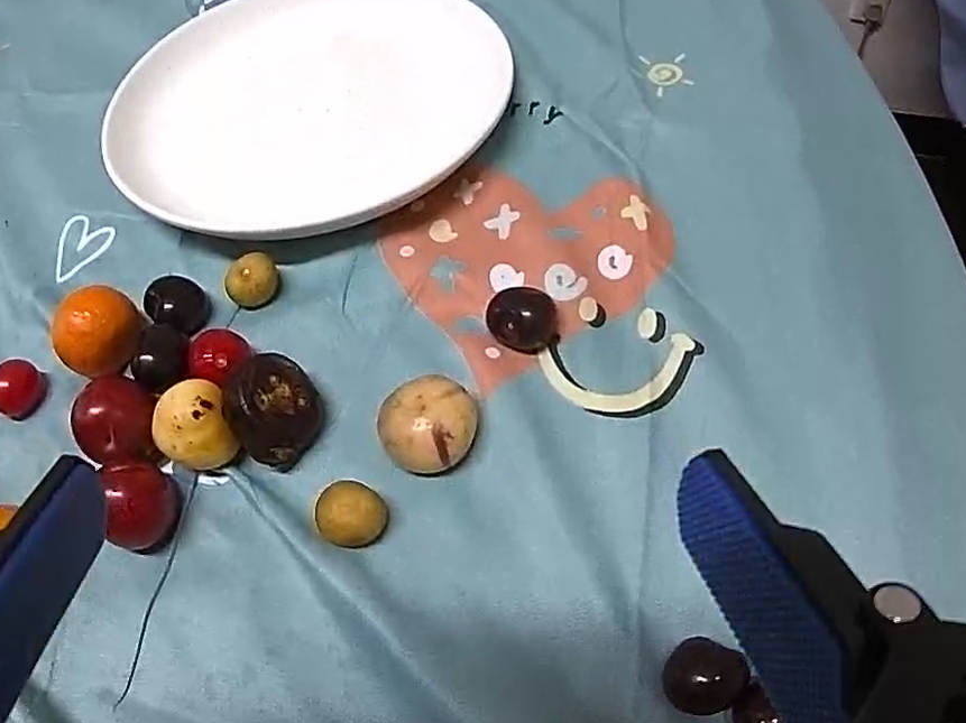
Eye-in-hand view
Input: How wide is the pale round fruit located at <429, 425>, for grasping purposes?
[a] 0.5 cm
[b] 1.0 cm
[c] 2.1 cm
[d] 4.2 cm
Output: d
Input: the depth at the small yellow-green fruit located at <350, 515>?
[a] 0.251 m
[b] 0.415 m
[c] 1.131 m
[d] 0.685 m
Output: a
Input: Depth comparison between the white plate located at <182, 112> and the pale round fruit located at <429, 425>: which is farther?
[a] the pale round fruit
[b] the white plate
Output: b
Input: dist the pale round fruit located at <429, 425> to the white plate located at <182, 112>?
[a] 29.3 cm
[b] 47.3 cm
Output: a
